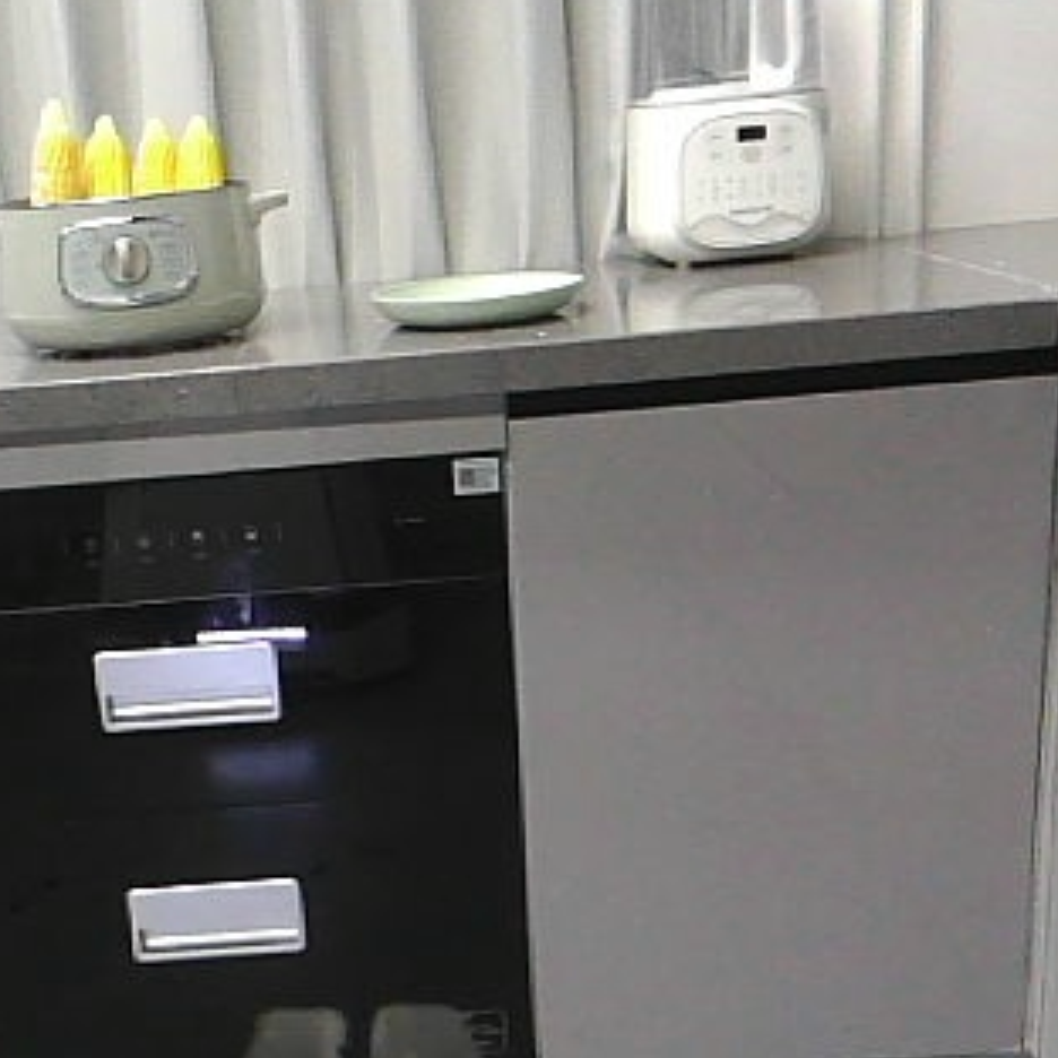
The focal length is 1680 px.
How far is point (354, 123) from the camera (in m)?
1.961
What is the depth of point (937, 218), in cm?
196.4
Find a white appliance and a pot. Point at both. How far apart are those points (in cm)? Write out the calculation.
White appliance: at (727, 120), depth ≈ 173.6 cm
Pot: at (140, 272), depth ≈ 147.0 cm
Difference in the image plane ≈ 61.0 cm
Depth difference = 173.6 − 147.0 = 26.6 cm
Total distance = √(difference in the image plane² + depth difference²) = √(61.0² + 26.6²) = 66.5 cm
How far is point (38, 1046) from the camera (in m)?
1.656
